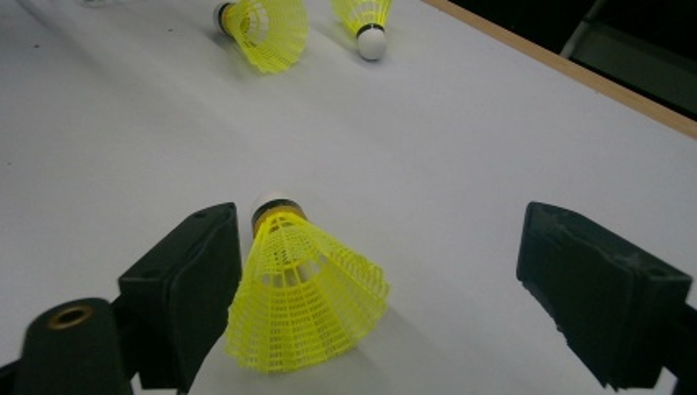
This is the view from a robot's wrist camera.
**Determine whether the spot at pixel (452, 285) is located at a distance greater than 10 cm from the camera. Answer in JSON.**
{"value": true}

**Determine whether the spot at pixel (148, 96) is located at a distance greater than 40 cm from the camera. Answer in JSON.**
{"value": false}

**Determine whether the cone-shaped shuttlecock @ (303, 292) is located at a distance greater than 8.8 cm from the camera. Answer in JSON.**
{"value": true}

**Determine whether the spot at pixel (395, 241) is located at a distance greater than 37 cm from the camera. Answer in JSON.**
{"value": false}

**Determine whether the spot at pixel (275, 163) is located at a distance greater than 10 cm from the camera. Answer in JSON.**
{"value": true}

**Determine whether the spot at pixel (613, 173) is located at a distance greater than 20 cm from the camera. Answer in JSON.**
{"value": true}

